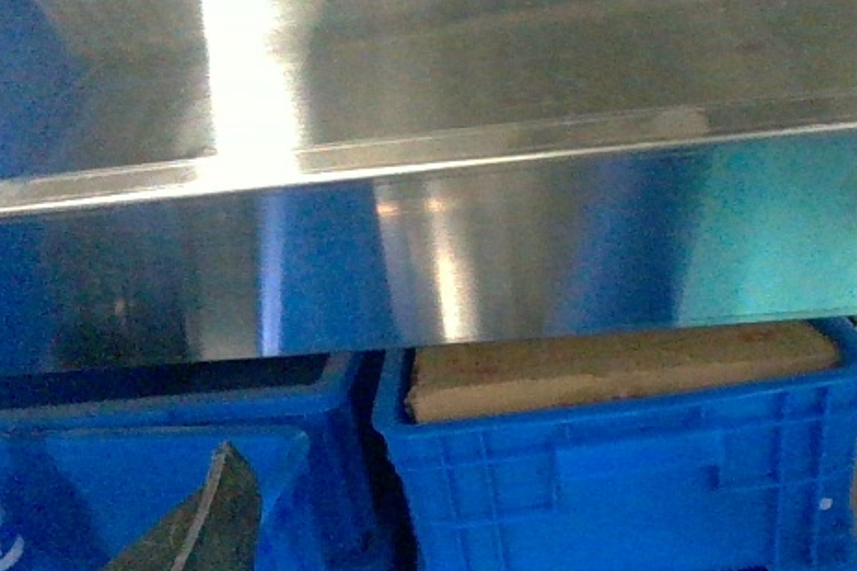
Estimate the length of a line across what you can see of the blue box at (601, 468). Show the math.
Real size ~ 28.7 cm
Endpoints: (404, 483), (855, 449)
Apparent size = sqrt((855 - 404)**2 + (483 - 449)**2) = 452 px
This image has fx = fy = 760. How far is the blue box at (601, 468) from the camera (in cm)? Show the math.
Depth = focal length * real size / apparent size = 760 * 28.7 / 452 = 48.3 cm
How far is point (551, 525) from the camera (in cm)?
48.6
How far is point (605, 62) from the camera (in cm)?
32.7
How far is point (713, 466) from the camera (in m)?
0.473
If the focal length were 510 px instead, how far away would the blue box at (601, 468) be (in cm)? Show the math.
Depth = focal length * real size / apparent size = 510 * 28.7 / 452 = 32.4 cm
